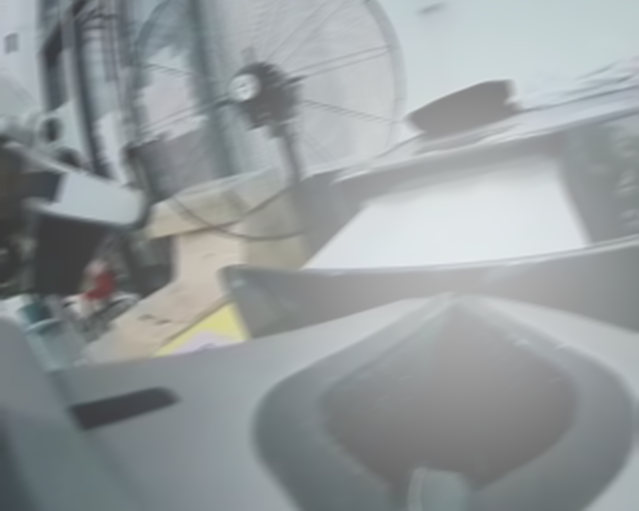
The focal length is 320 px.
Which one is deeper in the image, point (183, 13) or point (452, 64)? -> Point (183, 13)
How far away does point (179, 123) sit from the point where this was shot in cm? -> 192.7 cm
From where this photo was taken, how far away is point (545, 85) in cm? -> 33.0 cm
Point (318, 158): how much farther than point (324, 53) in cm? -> 33.4 cm
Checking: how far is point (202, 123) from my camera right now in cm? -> 179.6 cm
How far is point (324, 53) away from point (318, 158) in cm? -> 40.2 cm
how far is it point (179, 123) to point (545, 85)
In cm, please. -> 206.7 cm
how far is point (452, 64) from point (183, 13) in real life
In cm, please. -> 165.3 cm
